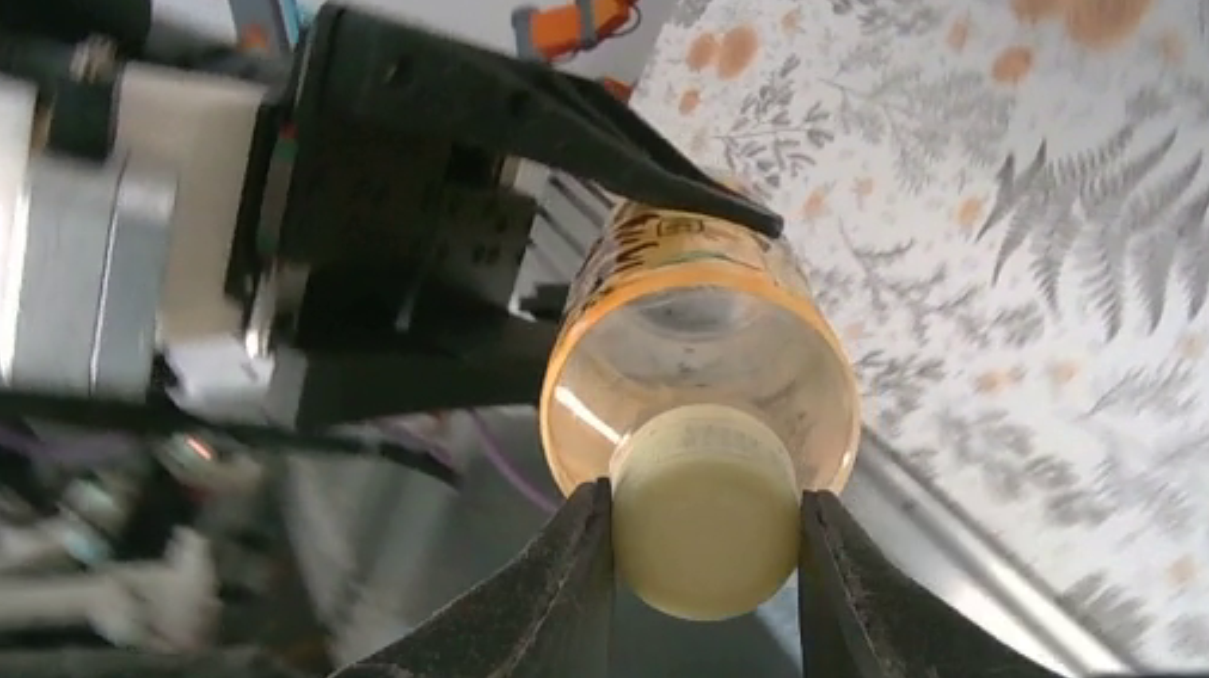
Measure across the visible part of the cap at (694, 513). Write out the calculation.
Physical span ≈ 2.8 cm
Endpoints: (612, 513), (799, 513)
Apparent span = 799 − 612 = 187 px
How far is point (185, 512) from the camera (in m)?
1.312
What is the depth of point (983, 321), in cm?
49.6
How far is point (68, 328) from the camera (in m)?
0.166
